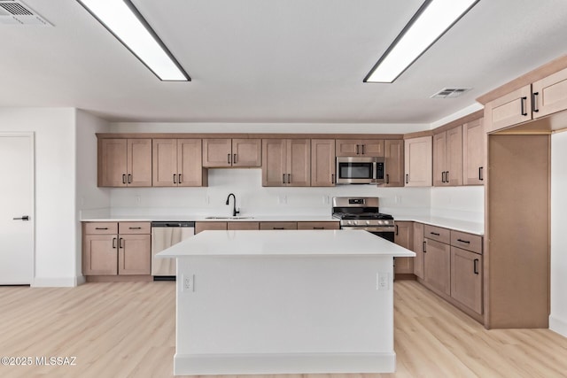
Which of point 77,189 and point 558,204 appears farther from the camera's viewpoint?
point 77,189

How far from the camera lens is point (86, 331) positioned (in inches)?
121

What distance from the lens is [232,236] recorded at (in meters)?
2.95

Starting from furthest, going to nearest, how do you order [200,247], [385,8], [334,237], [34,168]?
1. [34,168]
2. [334,237]
3. [200,247]
4. [385,8]

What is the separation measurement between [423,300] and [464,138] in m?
1.99

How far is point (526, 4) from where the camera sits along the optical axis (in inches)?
78.6

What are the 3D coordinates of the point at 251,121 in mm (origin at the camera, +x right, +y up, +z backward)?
(-515, 1073, -5270)

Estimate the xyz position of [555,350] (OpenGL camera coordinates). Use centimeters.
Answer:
(220, -130, -267)

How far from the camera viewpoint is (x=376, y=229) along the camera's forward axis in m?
4.80

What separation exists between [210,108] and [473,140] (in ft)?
10.7

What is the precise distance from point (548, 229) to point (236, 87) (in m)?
3.35

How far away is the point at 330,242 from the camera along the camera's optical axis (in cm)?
264

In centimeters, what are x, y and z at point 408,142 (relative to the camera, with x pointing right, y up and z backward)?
(191, 70, -503)

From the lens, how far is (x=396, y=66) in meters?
2.94

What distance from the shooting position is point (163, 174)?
198 inches

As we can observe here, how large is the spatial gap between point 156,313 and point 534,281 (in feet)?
12.2

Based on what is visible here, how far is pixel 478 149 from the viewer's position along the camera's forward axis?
3.63m

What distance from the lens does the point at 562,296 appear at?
2959 millimetres

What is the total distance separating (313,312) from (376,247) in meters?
0.66

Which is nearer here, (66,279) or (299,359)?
(299,359)

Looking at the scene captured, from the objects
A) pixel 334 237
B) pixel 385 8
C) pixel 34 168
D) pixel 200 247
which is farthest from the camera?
pixel 34 168

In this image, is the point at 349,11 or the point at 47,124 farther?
the point at 47,124

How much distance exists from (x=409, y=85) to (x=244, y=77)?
172cm
